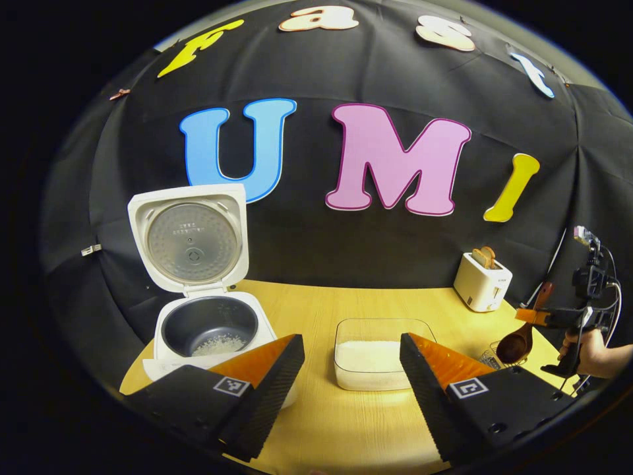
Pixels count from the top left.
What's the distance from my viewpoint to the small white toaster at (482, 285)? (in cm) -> Roughly 48.1 cm from the viewpoint.
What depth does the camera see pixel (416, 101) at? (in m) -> Close to 0.368 m.
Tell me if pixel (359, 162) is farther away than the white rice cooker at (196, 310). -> Yes.
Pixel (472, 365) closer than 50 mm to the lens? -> No.
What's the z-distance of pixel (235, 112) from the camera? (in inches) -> 16.5 in, roughly.
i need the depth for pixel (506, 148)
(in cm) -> Maybe 36.8 cm.
